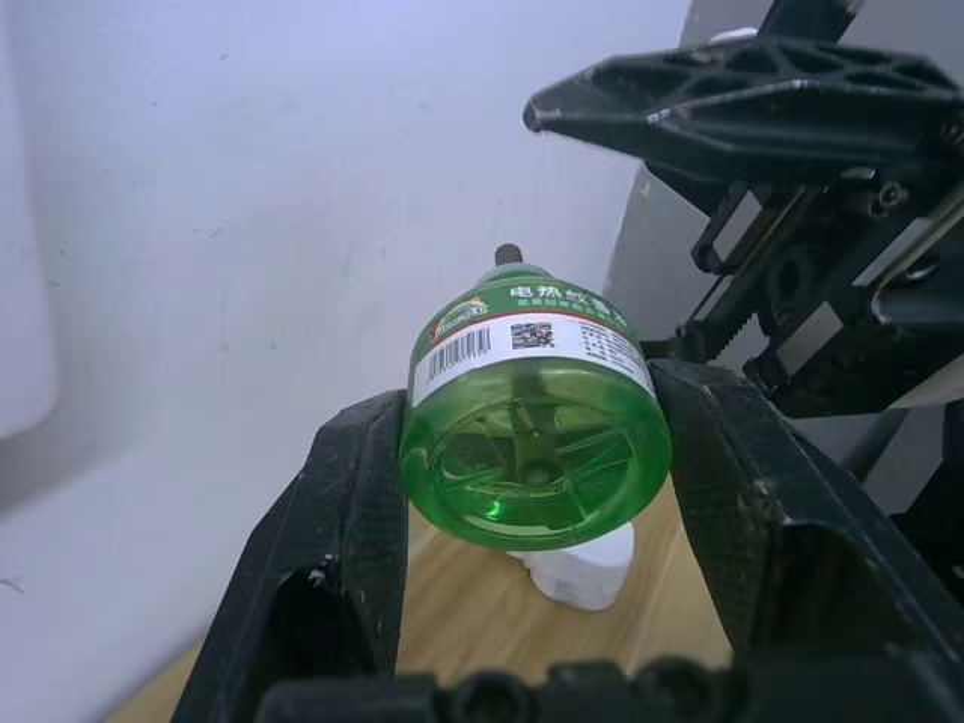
Question: How wide is the small translucent green bottle from the gripper's point of view? Use centimetres. Answer in JSON.
Answer: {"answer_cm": 4.9}

